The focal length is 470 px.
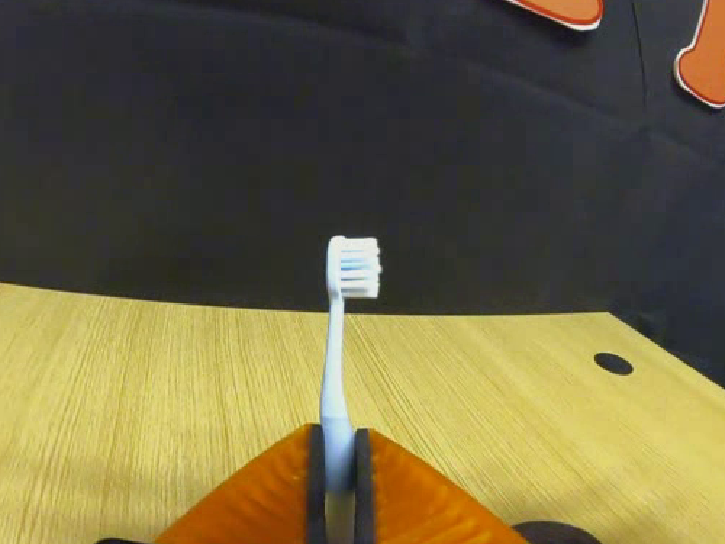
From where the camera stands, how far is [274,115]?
36.6 cm

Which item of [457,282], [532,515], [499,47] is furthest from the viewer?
[457,282]

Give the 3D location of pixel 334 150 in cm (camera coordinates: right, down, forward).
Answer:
(-2.5, -12.3, 39.9)

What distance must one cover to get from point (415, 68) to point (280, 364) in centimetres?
32.5

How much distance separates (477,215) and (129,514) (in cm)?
44.1

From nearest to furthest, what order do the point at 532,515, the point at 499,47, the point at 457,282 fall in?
the point at 532,515
the point at 499,47
the point at 457,282

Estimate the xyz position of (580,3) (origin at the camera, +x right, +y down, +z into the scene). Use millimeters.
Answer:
(229, -301, 360)

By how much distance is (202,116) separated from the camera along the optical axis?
349 millimetres

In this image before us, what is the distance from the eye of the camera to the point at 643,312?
24.09 inches

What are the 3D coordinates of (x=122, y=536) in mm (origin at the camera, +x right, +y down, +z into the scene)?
(-133, 178, 200)

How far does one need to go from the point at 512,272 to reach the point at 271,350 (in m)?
0.307

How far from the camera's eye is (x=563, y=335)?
0.559 metres

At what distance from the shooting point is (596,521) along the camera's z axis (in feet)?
0.881

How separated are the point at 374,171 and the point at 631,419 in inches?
15.27

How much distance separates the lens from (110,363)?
1.137ft

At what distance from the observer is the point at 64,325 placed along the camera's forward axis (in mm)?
371

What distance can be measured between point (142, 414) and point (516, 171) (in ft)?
1.433

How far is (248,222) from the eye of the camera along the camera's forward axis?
0.421 m

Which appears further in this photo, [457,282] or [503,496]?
[457,282]

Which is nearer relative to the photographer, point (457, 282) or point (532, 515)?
point (532, 515)

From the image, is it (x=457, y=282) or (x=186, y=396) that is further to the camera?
(x=457, y=282)

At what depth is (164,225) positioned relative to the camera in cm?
40.0

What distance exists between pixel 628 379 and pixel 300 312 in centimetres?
39.4
